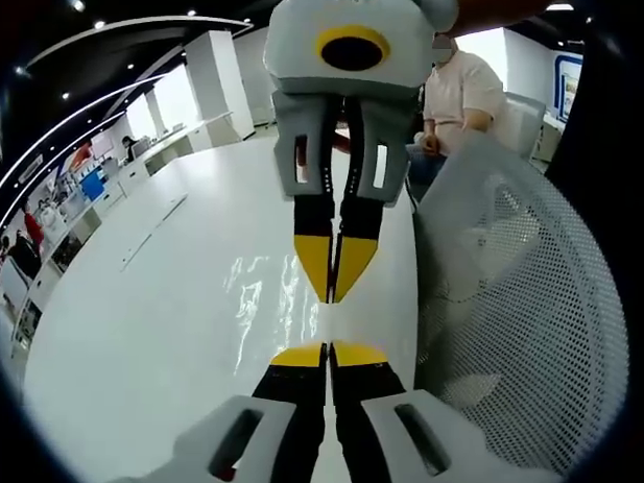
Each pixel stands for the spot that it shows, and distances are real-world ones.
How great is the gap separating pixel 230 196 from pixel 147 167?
266.5cm

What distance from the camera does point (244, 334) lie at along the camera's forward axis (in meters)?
0.23

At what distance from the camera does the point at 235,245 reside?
13.92 inches

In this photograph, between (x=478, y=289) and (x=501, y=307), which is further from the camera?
(x=478, y=289)

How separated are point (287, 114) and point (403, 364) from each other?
0.23 m

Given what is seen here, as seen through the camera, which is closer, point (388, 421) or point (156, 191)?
point (388, 421)

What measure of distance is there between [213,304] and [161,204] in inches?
20.66

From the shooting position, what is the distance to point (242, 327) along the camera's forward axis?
238 mm

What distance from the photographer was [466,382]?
0.14 metres

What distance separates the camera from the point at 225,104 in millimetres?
3332

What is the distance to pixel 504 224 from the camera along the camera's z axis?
16.0 cm

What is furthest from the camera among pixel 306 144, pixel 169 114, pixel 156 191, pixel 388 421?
pixel 169 114

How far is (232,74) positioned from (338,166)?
450.3 centimetres

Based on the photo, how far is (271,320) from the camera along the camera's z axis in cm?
24.0

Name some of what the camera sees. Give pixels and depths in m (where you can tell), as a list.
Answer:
- seated person [460, 93]: 0.543 m
- clear zip bag [262, 291]
- white table [132, 322]

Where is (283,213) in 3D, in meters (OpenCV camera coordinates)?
(-0.071, -0.052, 0.400)

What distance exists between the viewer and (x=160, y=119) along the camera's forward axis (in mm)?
3868

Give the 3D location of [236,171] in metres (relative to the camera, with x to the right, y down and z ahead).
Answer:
(-0.262, -0.213, 0.619)
